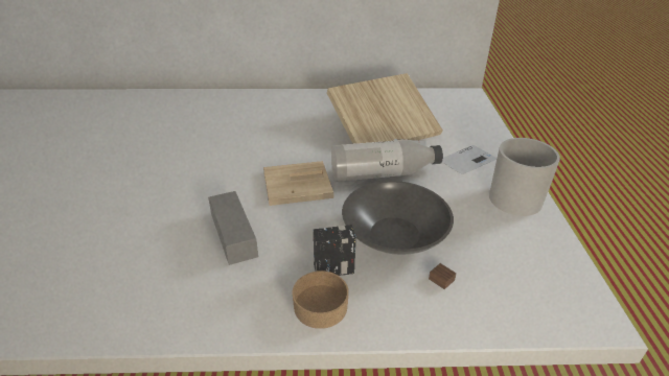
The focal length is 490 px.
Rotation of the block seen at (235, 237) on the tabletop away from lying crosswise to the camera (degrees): 67
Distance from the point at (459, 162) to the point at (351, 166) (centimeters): 20.0
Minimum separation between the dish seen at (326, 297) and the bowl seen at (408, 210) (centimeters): 5.4
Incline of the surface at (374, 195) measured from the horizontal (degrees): 47
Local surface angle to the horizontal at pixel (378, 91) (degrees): 24
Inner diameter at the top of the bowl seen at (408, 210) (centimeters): 13.8
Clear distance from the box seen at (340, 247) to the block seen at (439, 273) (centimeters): 9.2
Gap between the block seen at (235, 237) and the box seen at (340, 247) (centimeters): 7.3
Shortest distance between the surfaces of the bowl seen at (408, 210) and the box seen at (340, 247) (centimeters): 0.5
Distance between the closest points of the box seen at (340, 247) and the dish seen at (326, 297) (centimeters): 1.1
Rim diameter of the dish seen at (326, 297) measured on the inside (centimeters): 6.0
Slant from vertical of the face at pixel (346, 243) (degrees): 1
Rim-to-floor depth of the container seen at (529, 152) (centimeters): 7.8
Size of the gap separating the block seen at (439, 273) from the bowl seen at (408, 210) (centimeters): 2.2
